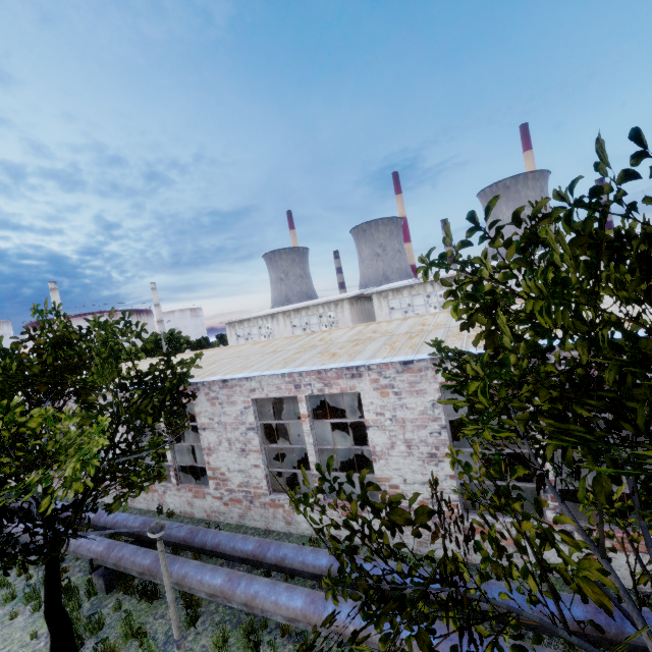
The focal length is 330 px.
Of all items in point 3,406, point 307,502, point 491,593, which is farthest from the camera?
point 491,593

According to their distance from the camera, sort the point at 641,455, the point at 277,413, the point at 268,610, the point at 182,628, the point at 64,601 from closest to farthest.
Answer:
the point at 641,455, the point at 268,610, the point at 182,628, the point at 64,601, the point at 277,413

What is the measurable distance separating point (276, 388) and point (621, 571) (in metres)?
8.60

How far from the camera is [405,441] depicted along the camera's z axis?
8.16 meters

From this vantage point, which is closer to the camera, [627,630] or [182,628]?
[627,630]

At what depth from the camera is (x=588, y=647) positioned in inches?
102

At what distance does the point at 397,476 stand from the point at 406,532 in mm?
1482

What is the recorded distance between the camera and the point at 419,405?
7.93 metres

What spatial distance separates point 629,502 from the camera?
3.97 metres

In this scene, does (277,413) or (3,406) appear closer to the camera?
(3,406)

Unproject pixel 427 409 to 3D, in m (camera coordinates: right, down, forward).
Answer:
(2.44, 2.00, 7.85)

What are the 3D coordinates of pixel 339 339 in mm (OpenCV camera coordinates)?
(518, 518, 12289)

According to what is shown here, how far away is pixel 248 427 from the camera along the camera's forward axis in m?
10.4

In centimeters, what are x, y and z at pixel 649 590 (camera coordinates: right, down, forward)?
(627, 513, 632)

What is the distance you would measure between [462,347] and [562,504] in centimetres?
422

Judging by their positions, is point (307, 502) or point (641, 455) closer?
point (641, 455)

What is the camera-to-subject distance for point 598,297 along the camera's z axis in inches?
61.9

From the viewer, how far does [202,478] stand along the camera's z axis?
1370 cm

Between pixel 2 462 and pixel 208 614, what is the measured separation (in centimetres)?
570

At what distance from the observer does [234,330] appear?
39.3 meters

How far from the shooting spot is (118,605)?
27.1 ft

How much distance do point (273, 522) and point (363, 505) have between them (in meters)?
9.35

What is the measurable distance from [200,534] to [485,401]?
30.6ft
